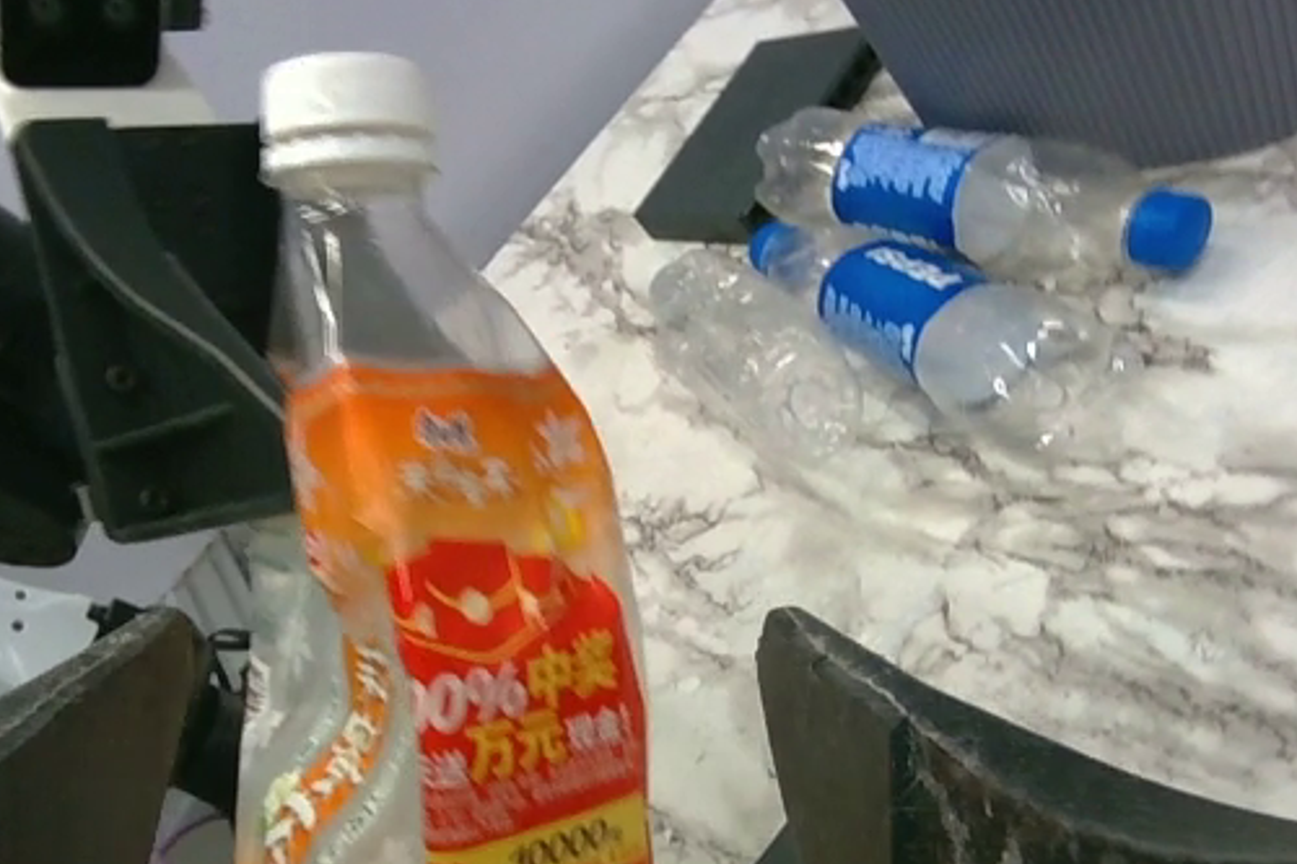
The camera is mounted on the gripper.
Question: Which vertical line of a 3x3 composition grid lies closer to the blue-capped bottle at (1031,208): left or right?
[A] left
[B] right
Answer: B

Question: If a horizontal line swept up the image from its bottom edge, which would it touch first, the blue-labelled bottle at (1007,359) or the blue-capped bottle at (1031,208)?
[A] the blue-labelled bottle
[B] the blue-capped bottle
Answer: A

Question: If you cut the photo in half but wanted to keep the blue-labelled bottle at (1007,359), which half would you keep, right or left?
[A] right
[B] left
Answer: A

